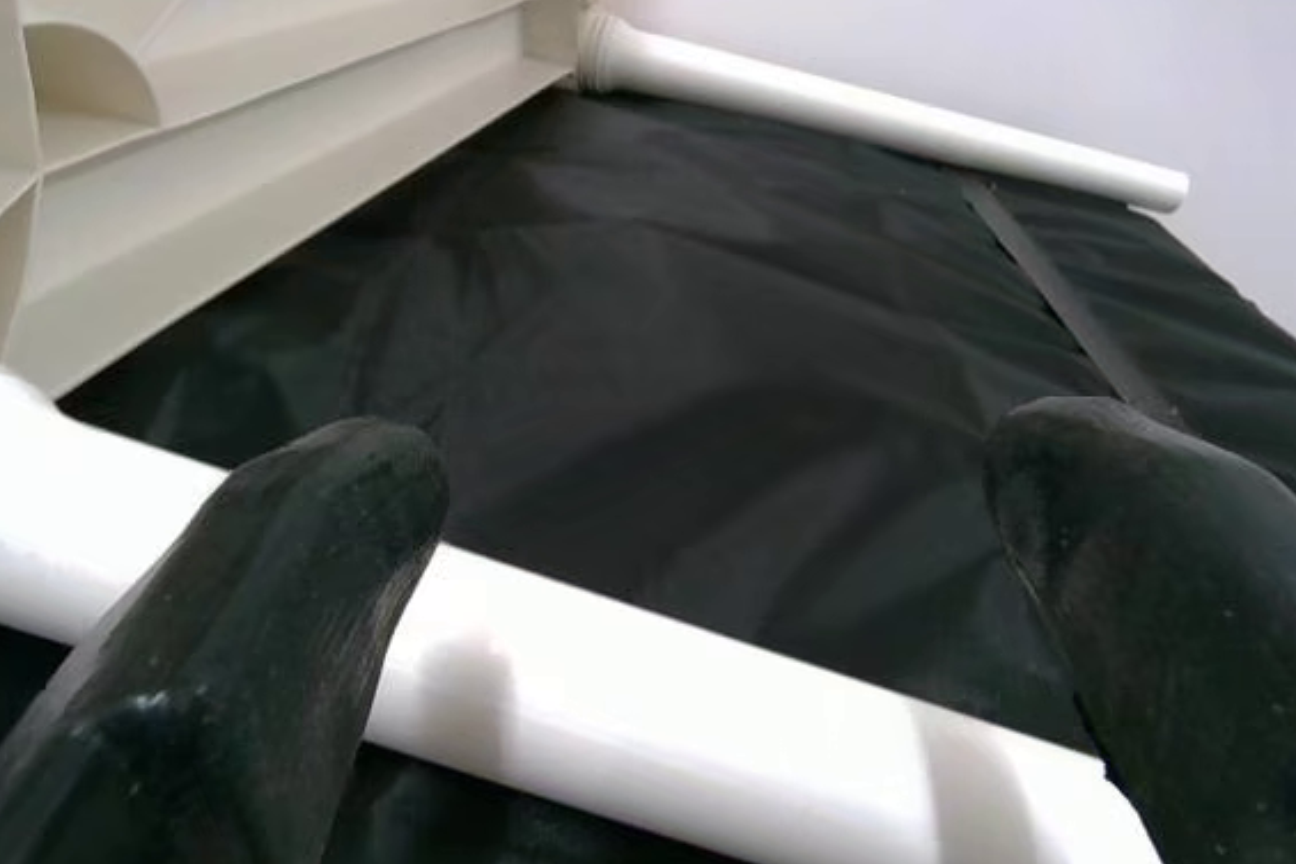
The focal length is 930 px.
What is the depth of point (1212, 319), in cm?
39.1
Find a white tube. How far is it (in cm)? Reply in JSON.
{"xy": [620, 56], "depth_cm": 55.9}
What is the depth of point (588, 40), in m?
0.54
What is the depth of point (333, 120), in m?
0.33
